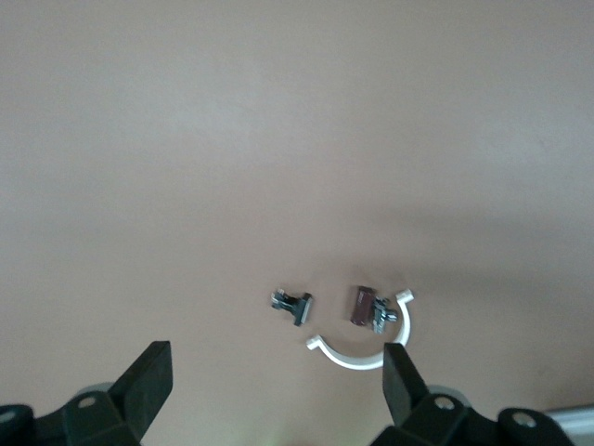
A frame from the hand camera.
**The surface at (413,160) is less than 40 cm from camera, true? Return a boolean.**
false

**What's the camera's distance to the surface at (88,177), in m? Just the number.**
0.62

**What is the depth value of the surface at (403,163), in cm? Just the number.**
57

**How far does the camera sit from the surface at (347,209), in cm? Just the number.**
59

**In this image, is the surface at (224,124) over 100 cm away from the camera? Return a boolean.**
false

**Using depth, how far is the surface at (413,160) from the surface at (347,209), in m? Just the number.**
0.13

